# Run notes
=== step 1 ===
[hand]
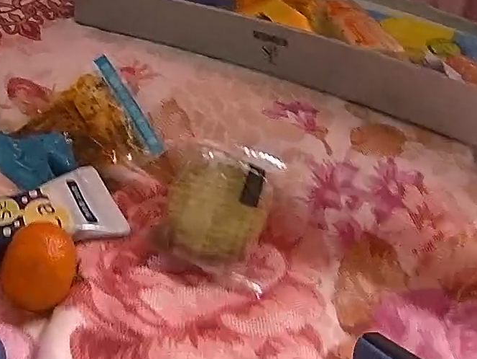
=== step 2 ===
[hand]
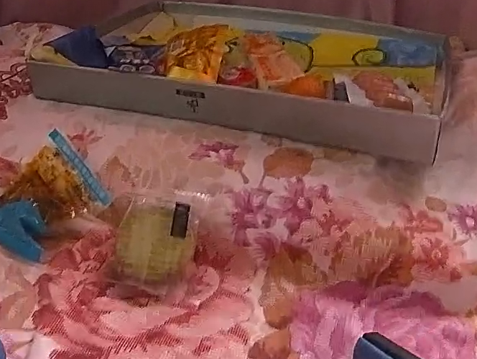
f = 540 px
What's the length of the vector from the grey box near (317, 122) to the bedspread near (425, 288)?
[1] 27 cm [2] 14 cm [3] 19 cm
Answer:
2
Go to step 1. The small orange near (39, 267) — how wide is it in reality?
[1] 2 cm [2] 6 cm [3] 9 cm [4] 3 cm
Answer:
4
